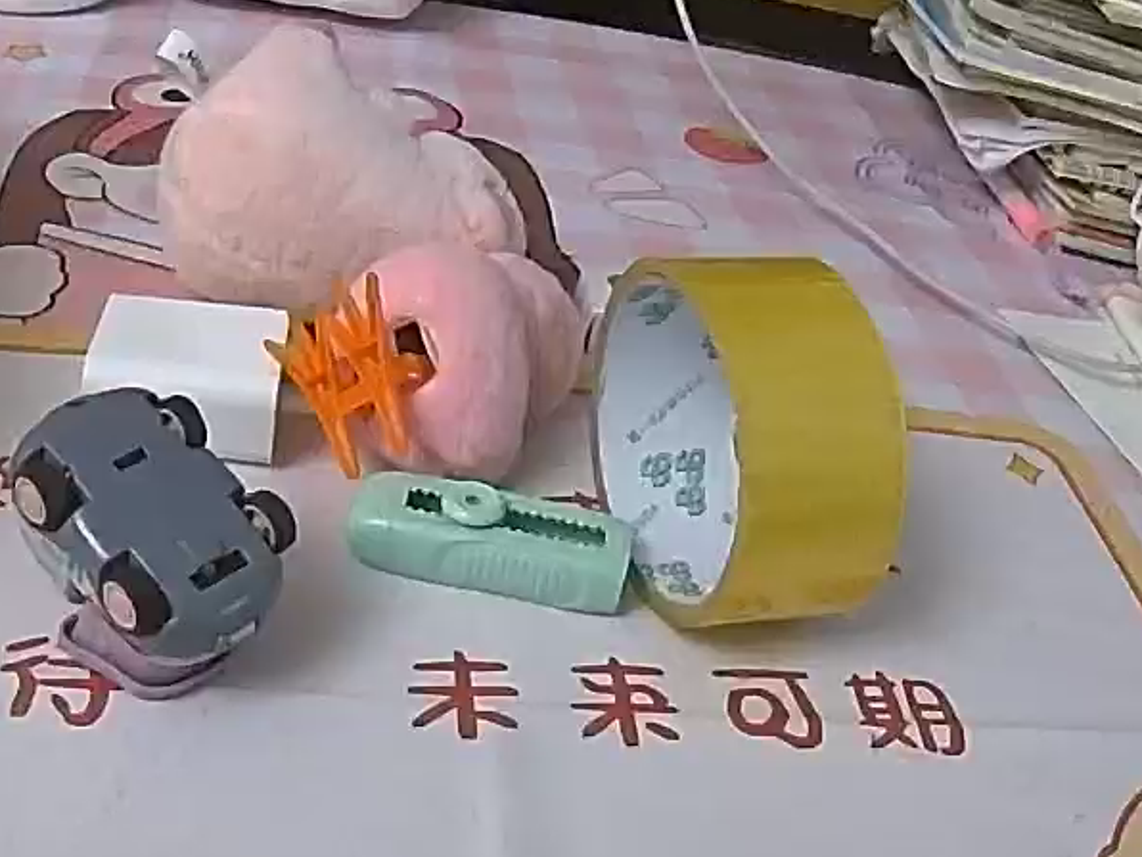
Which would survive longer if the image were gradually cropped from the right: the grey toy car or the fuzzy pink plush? the grey toy car
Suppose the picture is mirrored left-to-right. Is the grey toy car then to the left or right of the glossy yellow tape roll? right
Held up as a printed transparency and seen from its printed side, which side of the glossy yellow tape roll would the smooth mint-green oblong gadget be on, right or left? left
